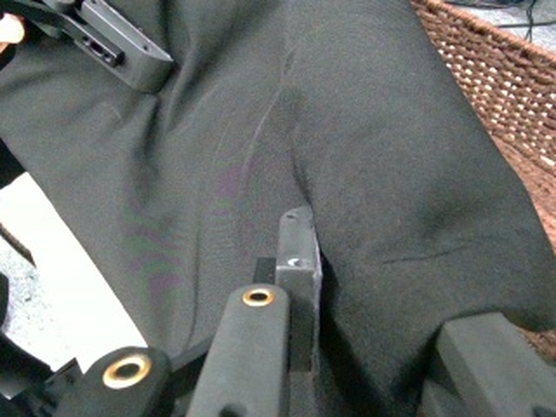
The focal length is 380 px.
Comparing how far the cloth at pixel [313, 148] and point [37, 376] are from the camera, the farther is point [37, 376].
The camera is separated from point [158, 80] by 18.2 cm.
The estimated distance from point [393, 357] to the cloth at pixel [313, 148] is 5.0 cm.
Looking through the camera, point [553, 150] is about 36.6 cm away.
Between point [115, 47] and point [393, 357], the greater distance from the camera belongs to point [115, 47].
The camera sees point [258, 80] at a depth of 15.1 cm.
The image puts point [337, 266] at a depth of 8.0 cm.
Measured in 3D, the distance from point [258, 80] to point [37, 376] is 64.8 cm.
